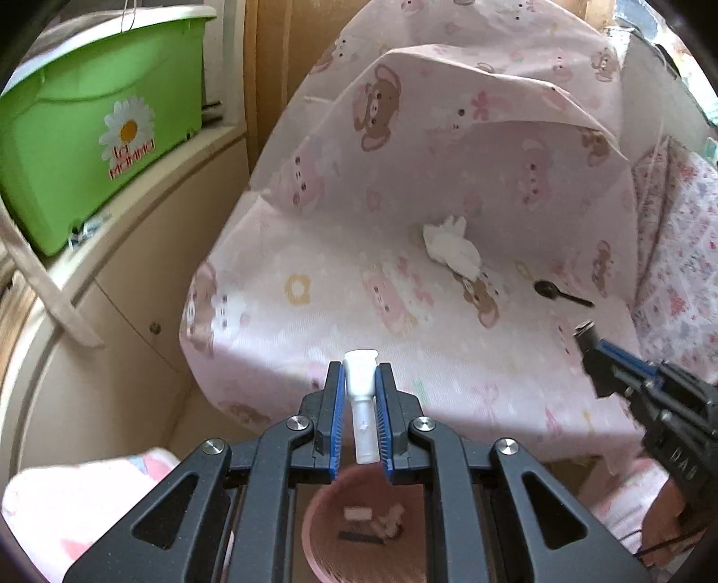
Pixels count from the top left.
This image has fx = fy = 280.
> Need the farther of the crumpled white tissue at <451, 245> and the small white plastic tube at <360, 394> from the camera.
The crumpled white tissue.
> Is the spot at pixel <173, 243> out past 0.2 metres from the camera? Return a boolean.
True
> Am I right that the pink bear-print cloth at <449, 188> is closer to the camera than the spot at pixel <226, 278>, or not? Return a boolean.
False
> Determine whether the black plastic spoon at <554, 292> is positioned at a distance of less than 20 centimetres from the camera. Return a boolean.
False
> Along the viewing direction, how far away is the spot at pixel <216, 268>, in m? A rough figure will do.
Approx. 0.22 metres.
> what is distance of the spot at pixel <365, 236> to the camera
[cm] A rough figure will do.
Approx. 29 centimetres.
